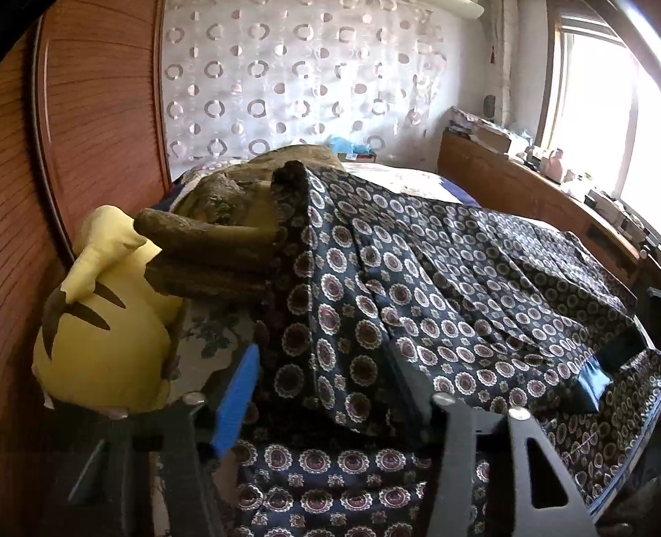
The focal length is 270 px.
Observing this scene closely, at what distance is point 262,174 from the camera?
291mm

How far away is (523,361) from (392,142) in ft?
7.058

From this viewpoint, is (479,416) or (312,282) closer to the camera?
(479,416)

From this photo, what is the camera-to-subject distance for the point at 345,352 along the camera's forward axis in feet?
0.424

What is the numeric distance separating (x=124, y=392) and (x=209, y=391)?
12.21 inches

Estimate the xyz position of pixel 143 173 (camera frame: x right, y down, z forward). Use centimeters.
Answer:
(-67.2, -35.9, 76.5)

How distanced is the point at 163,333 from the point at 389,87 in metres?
2.142

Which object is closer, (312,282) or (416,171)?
(312,282)

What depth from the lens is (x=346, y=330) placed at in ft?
0.443

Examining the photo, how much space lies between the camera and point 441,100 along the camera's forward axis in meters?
1.810

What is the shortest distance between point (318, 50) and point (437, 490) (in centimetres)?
215.6

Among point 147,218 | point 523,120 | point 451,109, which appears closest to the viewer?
point 147,218

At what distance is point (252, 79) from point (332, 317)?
2.006 meters

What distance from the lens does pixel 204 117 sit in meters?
1.589

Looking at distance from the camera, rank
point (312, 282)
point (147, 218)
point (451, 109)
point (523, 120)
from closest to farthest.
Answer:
point (312, 282), point (147, 218), point (523, 120), point (451, 109)

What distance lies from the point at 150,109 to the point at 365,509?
1.199 m

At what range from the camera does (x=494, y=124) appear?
5.317 feet

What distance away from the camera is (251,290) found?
0.574ft

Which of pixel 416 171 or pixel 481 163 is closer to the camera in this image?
pixel 416 171

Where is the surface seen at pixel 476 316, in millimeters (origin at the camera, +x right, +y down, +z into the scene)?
(119, 37, 193)

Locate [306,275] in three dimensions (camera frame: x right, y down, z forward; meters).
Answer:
(-0.012, 0.004, 0.140)

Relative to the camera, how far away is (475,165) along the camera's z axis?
1.737 metres

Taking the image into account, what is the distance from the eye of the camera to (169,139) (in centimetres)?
160.0
